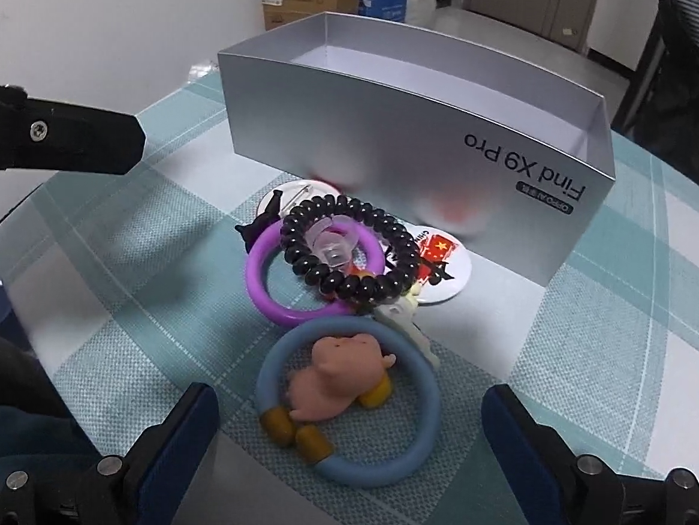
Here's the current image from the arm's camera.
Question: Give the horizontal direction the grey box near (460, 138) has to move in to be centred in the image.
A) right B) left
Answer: B

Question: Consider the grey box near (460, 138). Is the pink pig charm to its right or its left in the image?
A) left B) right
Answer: A

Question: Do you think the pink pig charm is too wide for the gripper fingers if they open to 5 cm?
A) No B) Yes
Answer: A

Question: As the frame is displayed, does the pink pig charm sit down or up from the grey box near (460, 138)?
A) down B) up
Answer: A

